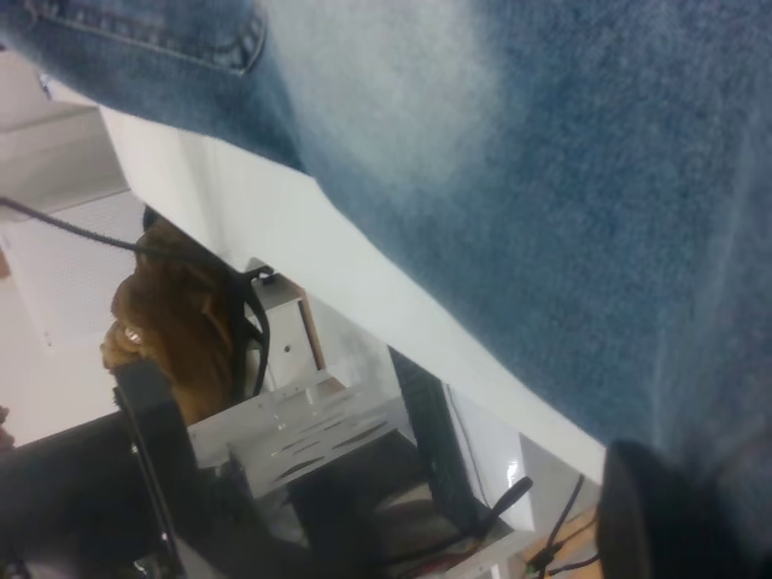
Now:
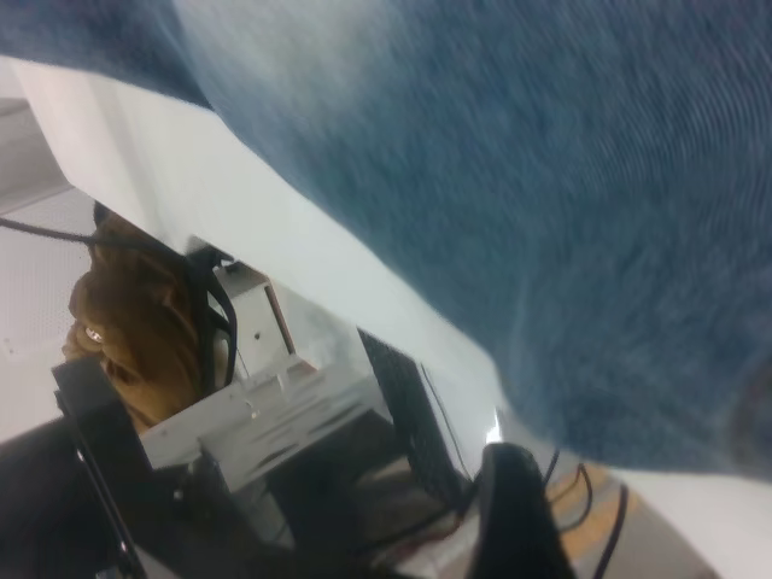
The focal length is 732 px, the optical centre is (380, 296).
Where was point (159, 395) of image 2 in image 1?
[190, 398]
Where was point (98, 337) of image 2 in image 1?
[136, 338]
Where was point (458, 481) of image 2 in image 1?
[477, 508]
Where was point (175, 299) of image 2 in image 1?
[214, 308]
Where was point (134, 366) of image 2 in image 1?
[169, 368]
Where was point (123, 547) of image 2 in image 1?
[165, 538]
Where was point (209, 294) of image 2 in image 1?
[246, 305]
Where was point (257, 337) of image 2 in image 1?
[287, 349]
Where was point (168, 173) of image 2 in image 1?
[236, 198]
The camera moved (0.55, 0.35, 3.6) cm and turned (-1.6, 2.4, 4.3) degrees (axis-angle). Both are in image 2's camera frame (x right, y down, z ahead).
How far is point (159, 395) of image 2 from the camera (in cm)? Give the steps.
Same point in image 1: (190, 398)
Lens distortion: small
Corrected for the turn = (190, 398) rotated by (1.6, -2.4, -4.3) degrees = (165, 394)
Parallax in x = 165 - 159 = 6 px, too small to triangulate
Estimated depth ≈ 222.9 cm
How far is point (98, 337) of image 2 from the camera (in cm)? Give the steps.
Same point in image 1: (136, 338)
Lens distortion: small
Corrected for the turn = (136, 338) rotated by (1.6, -2.4, -4.3) degrees = (105, 338)
Parallax in x = 105 - 98 = 7 px, too small to triangulate
Estimated depth ≈ 222.3 cm
